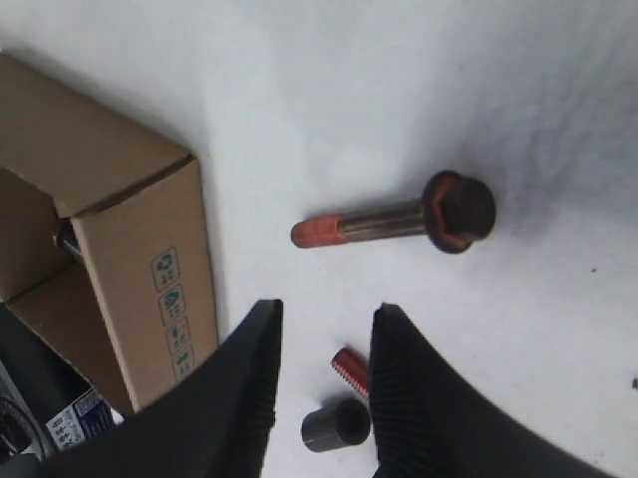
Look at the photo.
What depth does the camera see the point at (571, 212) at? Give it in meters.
About 0.118 meters from the camera.
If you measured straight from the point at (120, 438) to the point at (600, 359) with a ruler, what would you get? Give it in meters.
It's about 0.119 meters.
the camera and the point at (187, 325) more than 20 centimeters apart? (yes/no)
Yes.
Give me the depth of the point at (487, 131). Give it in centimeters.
Approximately 12.2 centimeters.
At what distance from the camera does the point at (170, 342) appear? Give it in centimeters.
Estimated at 23.1 centimeters.
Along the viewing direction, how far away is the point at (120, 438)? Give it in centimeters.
The camera is 7.3 centimeters from the point at (120, 438).
